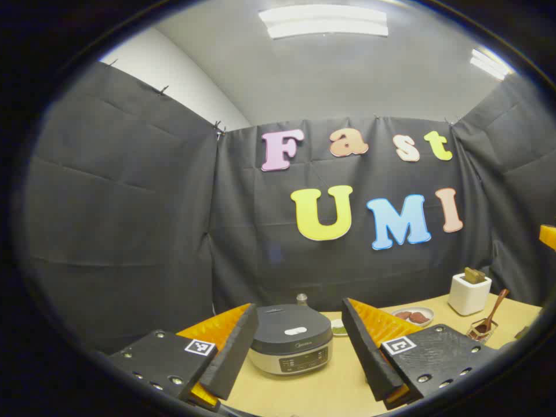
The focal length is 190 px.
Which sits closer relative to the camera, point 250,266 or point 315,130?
point 250,266

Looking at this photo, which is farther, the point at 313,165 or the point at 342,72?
the point at 342,72

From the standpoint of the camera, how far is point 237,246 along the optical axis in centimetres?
109.3

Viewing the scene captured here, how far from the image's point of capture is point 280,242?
1034mm

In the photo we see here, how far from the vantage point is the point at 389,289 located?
0.79 meters

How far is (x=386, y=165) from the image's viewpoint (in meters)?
0.97

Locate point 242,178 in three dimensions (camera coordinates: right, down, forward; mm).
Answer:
(-248, -231, 1230)

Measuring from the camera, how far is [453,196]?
773 millimetres

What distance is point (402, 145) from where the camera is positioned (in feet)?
3.18

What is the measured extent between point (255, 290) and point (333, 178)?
2.943ft

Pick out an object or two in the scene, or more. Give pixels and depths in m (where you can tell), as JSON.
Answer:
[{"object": "closed rice cooker", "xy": [290, 340], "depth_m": 0.340}, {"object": "counter", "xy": [328, 388]}]

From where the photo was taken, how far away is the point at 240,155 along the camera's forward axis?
1291 mm

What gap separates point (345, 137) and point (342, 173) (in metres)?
0.32

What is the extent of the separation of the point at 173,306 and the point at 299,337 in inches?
29.05

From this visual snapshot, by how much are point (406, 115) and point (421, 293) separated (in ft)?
8.72

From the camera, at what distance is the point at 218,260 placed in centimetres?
110.0

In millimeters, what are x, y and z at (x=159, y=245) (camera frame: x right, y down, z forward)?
(-605, 204, 784)

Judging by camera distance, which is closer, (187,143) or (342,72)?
(187,143)
